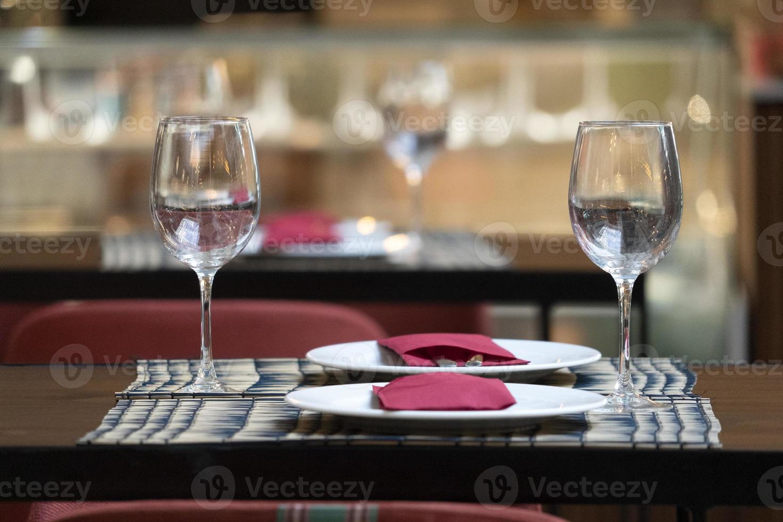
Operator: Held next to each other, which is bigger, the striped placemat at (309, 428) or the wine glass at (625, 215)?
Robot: The striped placemat.
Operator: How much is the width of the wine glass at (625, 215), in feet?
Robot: 0.3 ft.
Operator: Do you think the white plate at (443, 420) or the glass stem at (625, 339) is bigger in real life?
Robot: The white plate.
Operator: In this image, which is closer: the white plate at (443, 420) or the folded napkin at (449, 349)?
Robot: The white plate.
